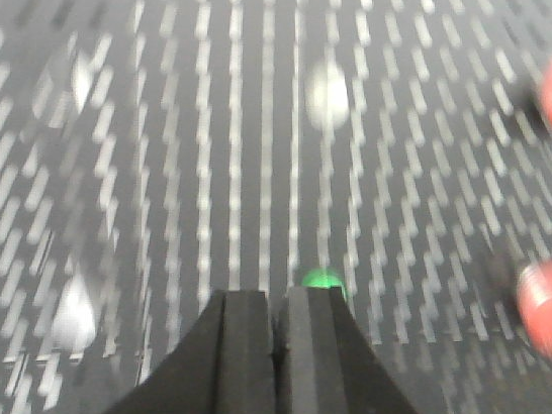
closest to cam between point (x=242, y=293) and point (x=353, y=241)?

point (x=242, y=293)

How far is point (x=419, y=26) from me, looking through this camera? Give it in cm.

24 cm

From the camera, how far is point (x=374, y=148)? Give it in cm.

25 cm

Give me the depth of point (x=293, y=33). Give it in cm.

23 cm

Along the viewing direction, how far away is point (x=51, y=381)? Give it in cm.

25 cm

